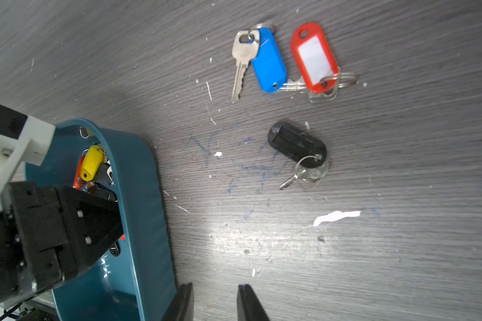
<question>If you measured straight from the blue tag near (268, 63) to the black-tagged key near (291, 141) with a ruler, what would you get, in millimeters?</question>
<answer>The real-world distance between the blue tag near (268, 63) and the black-tagged key near (291, 141) is approximately 61mm.</answer>
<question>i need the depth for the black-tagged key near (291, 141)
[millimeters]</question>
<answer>The depth of the black-tagged key near (291, 141) is 164mm.</answer>
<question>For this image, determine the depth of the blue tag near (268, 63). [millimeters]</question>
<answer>The z-distance from the camera to the blue tag near (268, 63) is 159mm.</answer>
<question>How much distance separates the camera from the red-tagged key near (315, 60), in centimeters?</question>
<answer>The range from the camera to the red-tagged key near (315, 60) is 14cm.</answer>
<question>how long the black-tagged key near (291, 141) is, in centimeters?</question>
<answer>Judging from the image, the black-tagged key near (291, 141) is about 5cm long.</answer>
